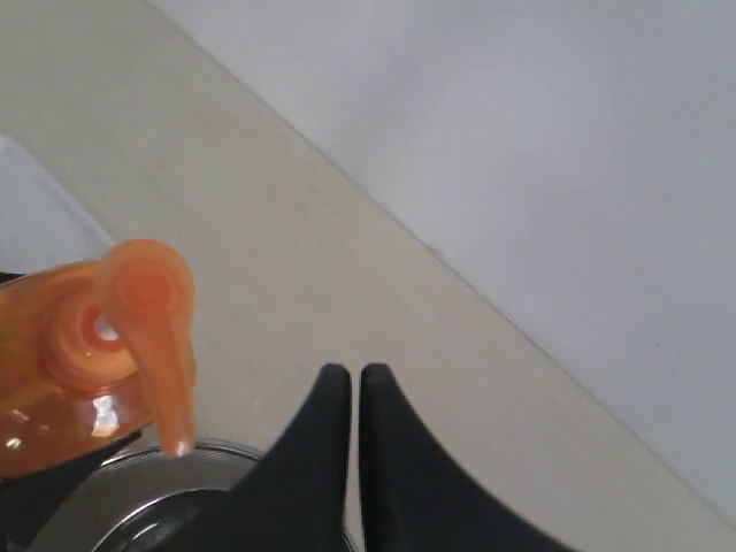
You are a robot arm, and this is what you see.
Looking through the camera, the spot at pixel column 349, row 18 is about 55.6 cm away.
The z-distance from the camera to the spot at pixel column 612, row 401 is 56.7 cm.
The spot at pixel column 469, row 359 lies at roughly 55.1 cm from the camera.
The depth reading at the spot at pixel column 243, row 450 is 35.4 cm.
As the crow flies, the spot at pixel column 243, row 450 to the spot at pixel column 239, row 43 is 49.8 cm.
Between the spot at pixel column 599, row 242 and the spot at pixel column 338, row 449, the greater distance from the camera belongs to the spot at pixel column 599, row 242.
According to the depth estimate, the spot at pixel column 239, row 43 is 67.8 cm from the camera.
